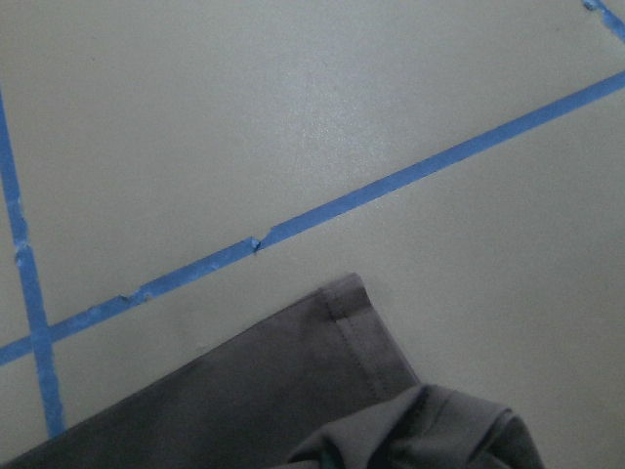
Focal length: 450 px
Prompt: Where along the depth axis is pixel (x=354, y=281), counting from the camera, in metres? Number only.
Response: 0.240

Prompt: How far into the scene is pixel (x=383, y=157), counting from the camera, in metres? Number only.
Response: 0.270

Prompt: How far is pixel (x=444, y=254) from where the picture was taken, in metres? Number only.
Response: 0.242

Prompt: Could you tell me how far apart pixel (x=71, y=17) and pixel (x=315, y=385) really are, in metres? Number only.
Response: 0.331

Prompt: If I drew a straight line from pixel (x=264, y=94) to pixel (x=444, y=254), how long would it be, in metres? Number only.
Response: 0.157

